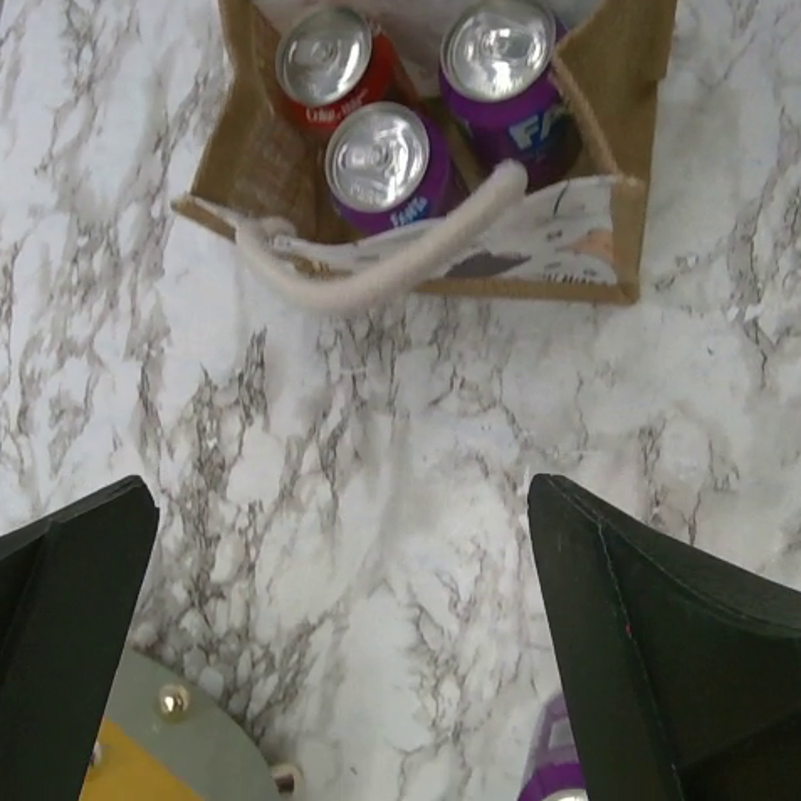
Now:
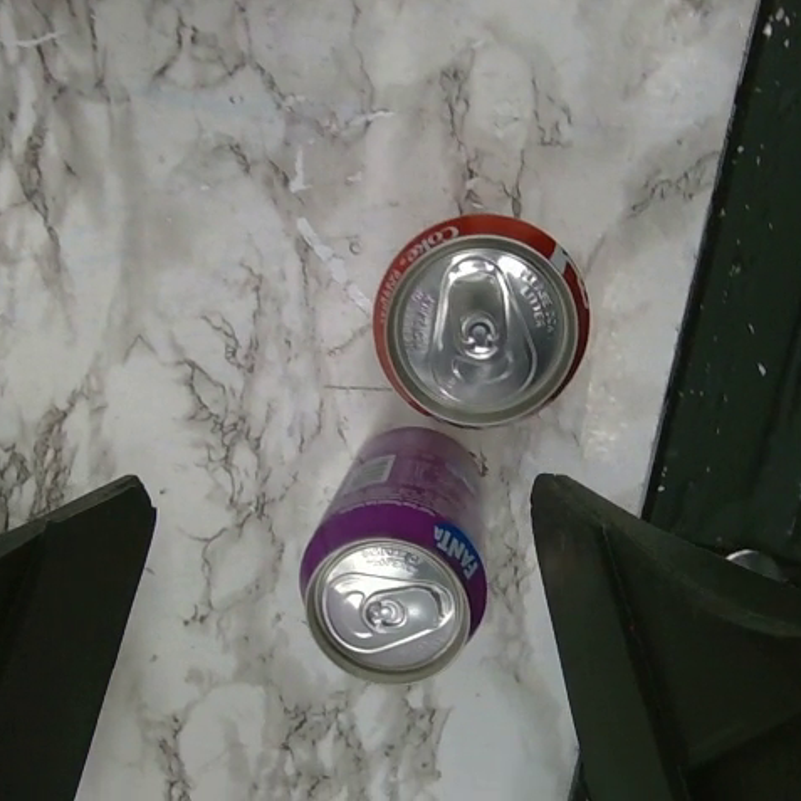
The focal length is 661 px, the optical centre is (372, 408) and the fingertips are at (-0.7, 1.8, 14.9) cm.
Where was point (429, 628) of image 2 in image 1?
out of view
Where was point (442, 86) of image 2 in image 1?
[639, 439]
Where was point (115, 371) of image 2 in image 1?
[360, 603]
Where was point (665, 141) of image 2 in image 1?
out of view
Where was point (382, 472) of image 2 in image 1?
[569, 735]
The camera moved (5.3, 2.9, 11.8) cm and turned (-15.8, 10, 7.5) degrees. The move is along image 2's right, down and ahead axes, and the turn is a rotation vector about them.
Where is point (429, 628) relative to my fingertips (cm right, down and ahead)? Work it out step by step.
Same point in image 1: out of view, so can't triangulate
Estimated depth ≈ 21.3 cm
Right of the camera = (x − centre x) × depth ÷ focal length = (429 − 372) × 21.3 ÷ 661 = 1.8 cm
Down from the camera = (y − centre y) × depth ÷ focal length = (628 − 408) × 21.3 ÷ 661 = 7.1 cm
From the fingertips = (right, down, depth) − fingertips = (1.8, 7.1, 21.3) − (-0.7, 1.8, 14.9) = (2.5, 5.3, 6.4) cm
Between the fingers? no
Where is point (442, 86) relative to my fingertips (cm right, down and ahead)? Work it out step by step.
Same point in image 1: (639, 439)
Lens distortion: small
Without the rotation = (639, 439) rotated by (15.8, -10, -7.5) degrees = (508, 230)
Parallax in y = 230 − 86 = 144 px
Pixels from centre = 230 − 408 = -178 px
Depth = (focal length × move down − pixels from centre × move ahead) ÷ parallax = (661 × 2.9 − (-178) × 11.8) ÷ 144 = (1916.9 − (-2100.4)) ÷ 144 = 4017.3 ÷ 144 = 27.9 cm
Right of the camera = (x − centre x) × depth ÷ focal length = (442 − 372) × 27.9 ÷ 661 = 3.0 cm
Down from the camera = (y − centre y) × depth ÷ focal length = (86 − 408) × 27.9 ÷ 661 = -13.6 cm
From the fingertips = (right, down, depth) − fingertips = (3.0, -13.6, 27.9) − (-0.7, 1.8, 14.9) = (3.7, -15.4, 13.0) cm
Between the fingers? no
